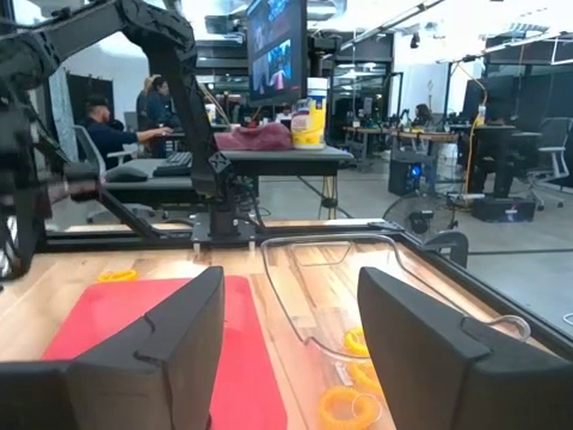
Say how much deeper the surface at 295,206 sits than the surface at 279,235. Use a full sentence.
The depth of the surface at 295,206 exceeds that of the surface at 279,235 by 2.71 m.

Camera distance of the surface at 148,275? Use a full sentence.
The camera's distance to the surface at 148,275 comes out to 0.62 m.

How far off is the surface at 148,275 from the surface at 267,84? Use a full sentence.
The surface at 148,275 lies at a distance from the surface at 267,84 of about 0.83 m.

